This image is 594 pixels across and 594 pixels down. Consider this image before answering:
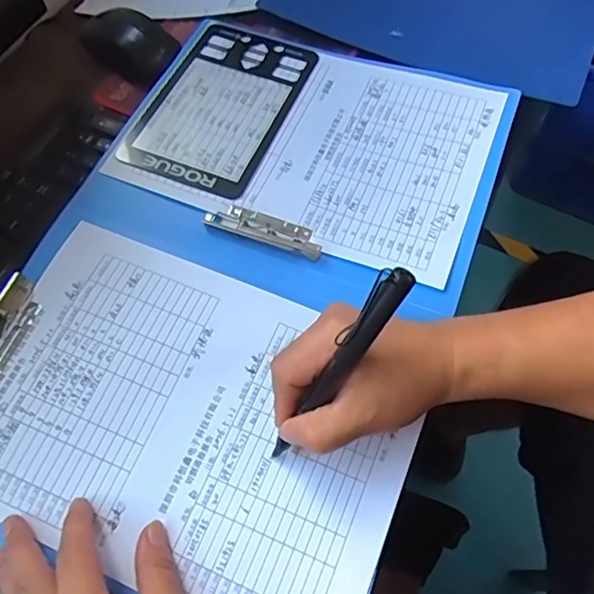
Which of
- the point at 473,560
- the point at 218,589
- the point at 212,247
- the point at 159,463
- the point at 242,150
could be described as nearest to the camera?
the point at 218,589

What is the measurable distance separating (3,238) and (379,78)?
1.163ft

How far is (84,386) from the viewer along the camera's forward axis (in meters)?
0.386

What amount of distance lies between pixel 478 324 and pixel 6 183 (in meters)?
0.391

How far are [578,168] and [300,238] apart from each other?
0.826 meters

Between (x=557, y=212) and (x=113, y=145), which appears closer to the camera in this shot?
(x=113, y=145)

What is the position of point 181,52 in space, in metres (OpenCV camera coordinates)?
(-0.113, -0.238, 0.546)

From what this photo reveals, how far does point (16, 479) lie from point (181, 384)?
0.392 ft

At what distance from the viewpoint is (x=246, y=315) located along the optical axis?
1.350 ft

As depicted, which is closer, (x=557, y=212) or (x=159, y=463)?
(x=159, y=463)

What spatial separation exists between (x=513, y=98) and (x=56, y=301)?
416 mm

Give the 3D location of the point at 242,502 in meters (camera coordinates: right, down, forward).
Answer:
(-0.035, 0.132, 0.359)

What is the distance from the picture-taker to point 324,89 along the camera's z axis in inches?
20.49

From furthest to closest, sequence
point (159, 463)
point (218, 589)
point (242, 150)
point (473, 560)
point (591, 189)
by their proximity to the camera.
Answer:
point (591, 189) → point (473, 560) → point (242, 150) → point (159, 463) → point (218, 589)

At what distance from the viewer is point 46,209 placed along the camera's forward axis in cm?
45.7

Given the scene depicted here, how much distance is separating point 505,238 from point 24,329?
97.3cm

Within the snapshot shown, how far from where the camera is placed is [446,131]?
486 millimetres

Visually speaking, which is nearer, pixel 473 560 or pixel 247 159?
pixel 247 159

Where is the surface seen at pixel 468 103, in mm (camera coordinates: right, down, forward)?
(152, -171, 496)

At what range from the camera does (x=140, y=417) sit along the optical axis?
382mm

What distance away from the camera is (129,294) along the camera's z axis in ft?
1.357

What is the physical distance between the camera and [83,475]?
0.367 m

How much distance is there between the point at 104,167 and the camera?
18.54 inches
